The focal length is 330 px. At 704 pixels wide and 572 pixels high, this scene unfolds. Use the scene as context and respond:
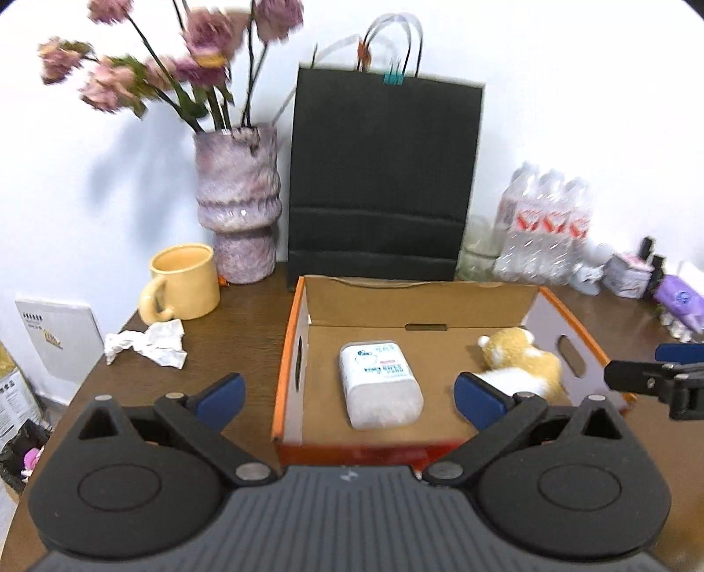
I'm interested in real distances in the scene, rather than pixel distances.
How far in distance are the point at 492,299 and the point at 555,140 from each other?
1.205 ft

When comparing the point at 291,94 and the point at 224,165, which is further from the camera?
the point at 291,94

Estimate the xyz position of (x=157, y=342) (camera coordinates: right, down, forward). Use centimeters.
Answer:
(-24.0, 5.8, 35.4)

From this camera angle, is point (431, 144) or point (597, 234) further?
point (597, 234)

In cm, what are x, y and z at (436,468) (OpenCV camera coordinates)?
(1.8, 3.7, 6.1)

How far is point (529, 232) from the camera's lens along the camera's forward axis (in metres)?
0.531

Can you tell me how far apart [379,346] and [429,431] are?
102mm

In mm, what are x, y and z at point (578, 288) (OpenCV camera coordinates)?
(487, -14, 583)

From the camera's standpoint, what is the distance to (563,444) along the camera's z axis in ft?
0.195

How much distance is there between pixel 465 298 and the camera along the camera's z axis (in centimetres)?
41.9

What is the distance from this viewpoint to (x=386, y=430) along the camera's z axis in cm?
29.3

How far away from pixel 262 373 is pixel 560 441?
33.3 centimetres

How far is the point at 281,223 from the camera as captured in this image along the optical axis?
0.553 metres

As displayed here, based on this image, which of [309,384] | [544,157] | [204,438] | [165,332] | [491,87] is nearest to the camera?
[204,438]

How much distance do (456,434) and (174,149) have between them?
629mm

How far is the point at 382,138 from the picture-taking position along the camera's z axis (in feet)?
1.335

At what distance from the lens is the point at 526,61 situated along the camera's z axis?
1.358 feet

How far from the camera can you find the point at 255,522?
0.145 ft

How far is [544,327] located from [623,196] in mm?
465

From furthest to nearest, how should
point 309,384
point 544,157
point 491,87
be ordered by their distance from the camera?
point 544,157 → point 491,87 → point 309,384

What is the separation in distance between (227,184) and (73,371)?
959 mm

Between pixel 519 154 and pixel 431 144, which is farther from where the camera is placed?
pixel 519 154

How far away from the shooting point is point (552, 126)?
47.5cm
